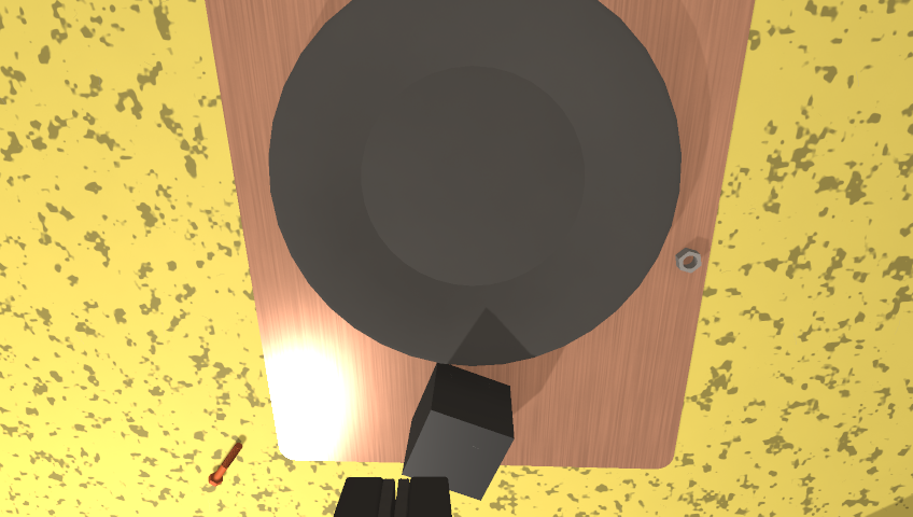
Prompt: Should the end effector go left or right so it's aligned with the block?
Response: right

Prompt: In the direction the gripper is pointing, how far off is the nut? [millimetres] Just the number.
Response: 232

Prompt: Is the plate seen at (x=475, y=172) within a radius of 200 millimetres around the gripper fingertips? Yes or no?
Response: No

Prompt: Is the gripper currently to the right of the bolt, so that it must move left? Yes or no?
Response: Yes

